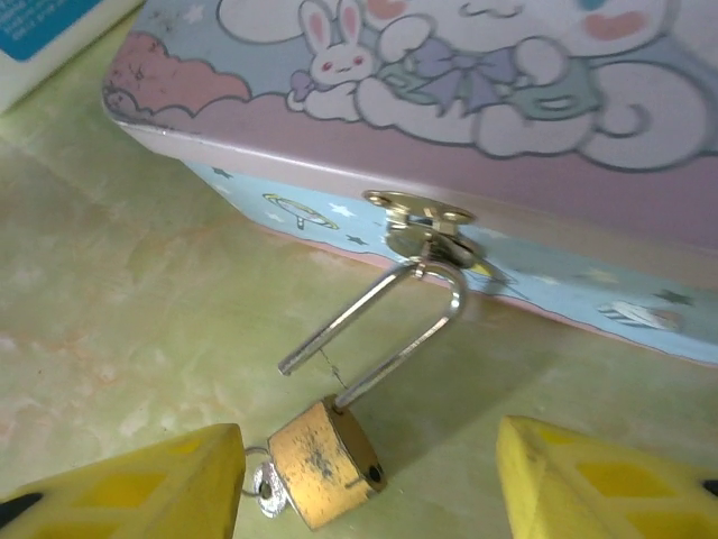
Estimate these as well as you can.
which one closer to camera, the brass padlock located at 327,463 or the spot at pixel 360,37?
spot at pixel 360,37

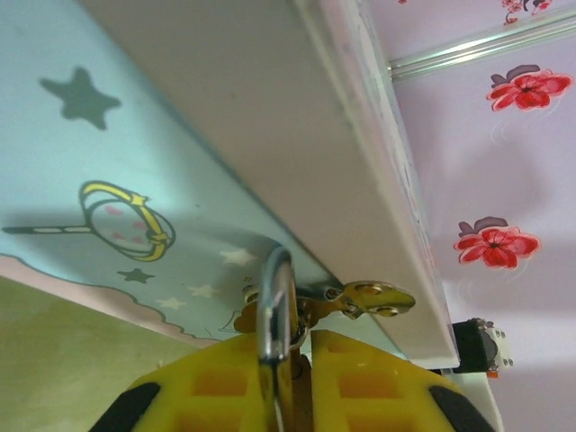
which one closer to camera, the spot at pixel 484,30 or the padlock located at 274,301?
padlock located at 274,301

